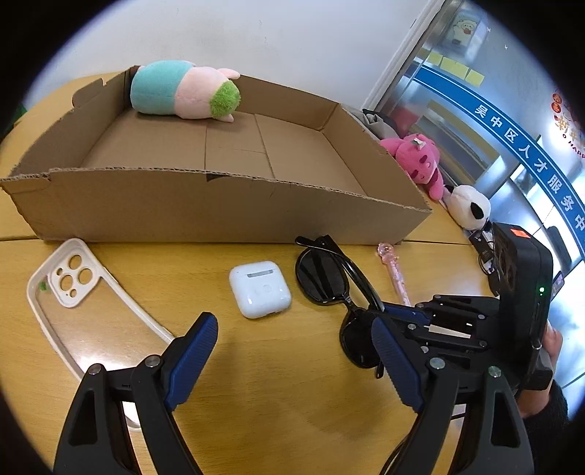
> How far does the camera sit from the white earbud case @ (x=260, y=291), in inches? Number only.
6
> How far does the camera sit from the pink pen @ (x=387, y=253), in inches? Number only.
10
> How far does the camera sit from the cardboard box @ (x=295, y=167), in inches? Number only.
12
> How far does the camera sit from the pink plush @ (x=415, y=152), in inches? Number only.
19
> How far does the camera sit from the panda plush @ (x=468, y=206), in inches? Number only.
19
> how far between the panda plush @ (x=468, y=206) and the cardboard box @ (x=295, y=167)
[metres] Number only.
0.51
